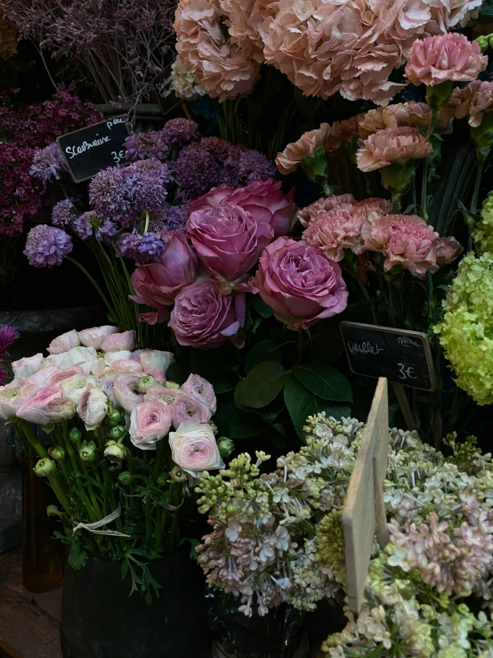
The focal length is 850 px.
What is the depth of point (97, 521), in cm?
81.0
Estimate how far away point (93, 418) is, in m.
0.769
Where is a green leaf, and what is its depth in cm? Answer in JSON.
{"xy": [324, 381], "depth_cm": 81.8}
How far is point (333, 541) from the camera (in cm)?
64.6
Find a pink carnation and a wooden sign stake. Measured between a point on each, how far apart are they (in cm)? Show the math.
Pink carnation: pixel (444, 60), depth ≈ 70.6 cm
Wooden sign stake: pixel (366, 499), depth ≈ 57.6 cm
Offset in the image plane ≈ 35.0 cm
Depth offset = 70.6 − 57.6 = 13.0 cm
Straight-line distance = √(offset in the image plane² + depth offset²) = √(35.0² + 13.0²) = 37.3 cm
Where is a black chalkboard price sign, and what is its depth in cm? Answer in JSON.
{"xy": [389, 354], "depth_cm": 77.8}
